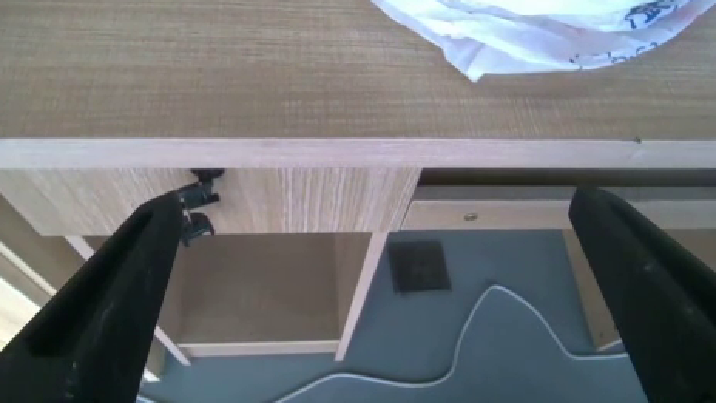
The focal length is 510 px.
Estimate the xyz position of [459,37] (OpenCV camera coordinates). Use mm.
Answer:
(60, -98, 313)

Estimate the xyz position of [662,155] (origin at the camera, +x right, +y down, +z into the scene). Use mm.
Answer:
(188, -28, 326)

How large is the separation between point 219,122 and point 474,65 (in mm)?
155

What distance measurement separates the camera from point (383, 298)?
3.209 feet

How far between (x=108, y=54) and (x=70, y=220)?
0.448 ft

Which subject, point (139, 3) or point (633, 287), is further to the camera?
point (139, 3)

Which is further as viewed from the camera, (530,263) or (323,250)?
(530,263)

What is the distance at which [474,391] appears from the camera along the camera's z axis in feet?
2.978

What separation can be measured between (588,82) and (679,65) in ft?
0.239

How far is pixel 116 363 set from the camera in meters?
0.088

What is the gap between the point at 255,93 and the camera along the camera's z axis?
0.968 feet

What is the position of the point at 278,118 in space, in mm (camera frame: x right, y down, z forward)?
(-46, -47, 288)

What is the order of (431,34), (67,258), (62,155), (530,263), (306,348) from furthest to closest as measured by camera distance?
1. (530,263)
2. (306,348)
3. (67,258)
4. (431,34)
5. (62,155)

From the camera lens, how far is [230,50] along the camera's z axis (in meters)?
0.310

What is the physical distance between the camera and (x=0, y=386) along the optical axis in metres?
0.069

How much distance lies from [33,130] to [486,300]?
885 millimetres

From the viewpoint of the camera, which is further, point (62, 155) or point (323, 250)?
point (323, 250)

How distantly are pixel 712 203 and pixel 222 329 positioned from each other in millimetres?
641

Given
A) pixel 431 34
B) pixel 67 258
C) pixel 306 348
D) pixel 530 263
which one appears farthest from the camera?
pixel 530 263

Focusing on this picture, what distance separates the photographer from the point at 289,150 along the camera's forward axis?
288 mm

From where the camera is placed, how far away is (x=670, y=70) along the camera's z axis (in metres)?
0.350

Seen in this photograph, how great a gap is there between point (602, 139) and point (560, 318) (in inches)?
30.83

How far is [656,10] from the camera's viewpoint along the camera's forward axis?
0.326 meters
